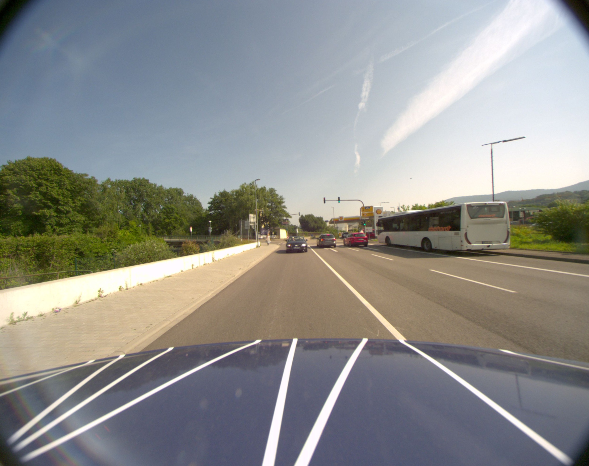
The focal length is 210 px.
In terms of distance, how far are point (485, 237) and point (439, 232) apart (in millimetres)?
2188

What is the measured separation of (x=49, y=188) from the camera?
124 feet

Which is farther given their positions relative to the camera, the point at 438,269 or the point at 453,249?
the point at 453,249

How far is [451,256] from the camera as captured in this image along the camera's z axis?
12379 mm

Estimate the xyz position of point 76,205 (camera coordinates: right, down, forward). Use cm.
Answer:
(-4412, -599, 4162)

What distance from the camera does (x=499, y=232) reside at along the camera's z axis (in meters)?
11.1

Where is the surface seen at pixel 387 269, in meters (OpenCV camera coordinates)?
(3.97, 1.47, 8.96)

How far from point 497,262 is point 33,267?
29622 mm

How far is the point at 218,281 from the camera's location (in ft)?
24.8

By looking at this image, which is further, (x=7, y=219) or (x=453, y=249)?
(x=7, y=219)

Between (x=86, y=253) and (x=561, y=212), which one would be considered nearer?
(x=561, y=212)

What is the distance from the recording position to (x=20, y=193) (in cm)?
3630

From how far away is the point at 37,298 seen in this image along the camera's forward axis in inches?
163

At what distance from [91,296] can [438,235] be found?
53.6 ft

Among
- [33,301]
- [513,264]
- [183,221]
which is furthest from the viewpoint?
[183,221]

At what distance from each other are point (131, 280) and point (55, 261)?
17290 millimetres

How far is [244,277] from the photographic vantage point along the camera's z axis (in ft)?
27.1

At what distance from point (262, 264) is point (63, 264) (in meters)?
16.1

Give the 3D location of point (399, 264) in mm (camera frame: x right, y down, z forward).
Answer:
(5003, 1421, 9946)

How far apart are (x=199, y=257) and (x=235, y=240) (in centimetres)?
994

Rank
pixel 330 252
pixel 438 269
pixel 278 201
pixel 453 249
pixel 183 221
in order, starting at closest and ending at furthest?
pixel 438 269 < pixel 453 249 < pixel 330 252 < pixel 278 201 < pixel 183 221

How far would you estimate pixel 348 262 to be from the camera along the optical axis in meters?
11.4

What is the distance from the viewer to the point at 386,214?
3599 centimetres
